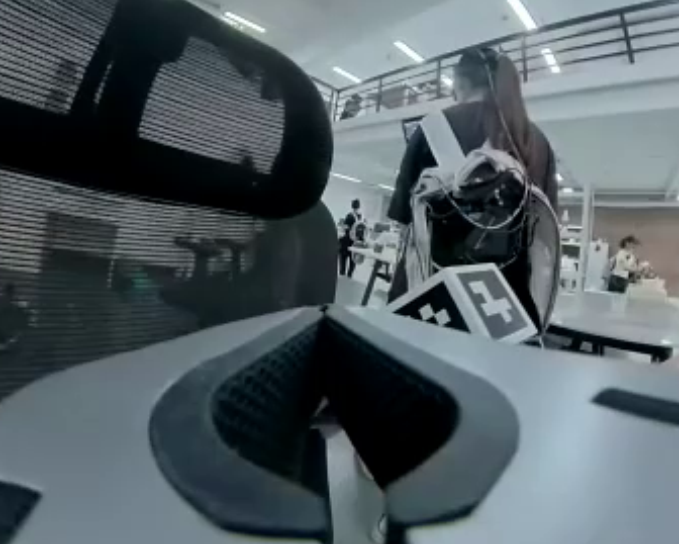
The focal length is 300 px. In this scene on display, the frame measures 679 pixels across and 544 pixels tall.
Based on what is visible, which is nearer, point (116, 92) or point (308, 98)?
point (116, 92)

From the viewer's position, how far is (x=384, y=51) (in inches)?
227.63

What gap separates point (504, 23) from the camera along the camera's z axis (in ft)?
13.342

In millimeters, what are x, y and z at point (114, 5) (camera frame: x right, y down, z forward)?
(-146, -156, 111)

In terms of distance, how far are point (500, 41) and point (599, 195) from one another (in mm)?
4860

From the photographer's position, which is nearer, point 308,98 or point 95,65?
point 95,65

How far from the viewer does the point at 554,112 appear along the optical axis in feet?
8.104

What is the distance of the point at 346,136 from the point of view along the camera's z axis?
500.2 cm

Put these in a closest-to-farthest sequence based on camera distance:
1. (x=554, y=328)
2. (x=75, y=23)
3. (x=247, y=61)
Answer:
(x=75, y=23) → (x=247, y=61) → (x=554, y=328)

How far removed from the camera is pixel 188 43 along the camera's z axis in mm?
159

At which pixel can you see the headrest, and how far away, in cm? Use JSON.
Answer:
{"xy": [81, 71], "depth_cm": 11.9}

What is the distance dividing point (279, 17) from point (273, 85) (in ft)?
24.285

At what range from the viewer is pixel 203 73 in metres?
0.175

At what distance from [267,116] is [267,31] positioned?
7.977 metres

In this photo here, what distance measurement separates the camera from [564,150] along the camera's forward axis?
340.3 cm

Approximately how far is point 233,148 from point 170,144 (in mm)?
50

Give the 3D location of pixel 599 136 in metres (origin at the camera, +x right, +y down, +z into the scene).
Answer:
(3.016, -1.271, 2.663)

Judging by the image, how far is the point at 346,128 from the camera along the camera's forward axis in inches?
194.95
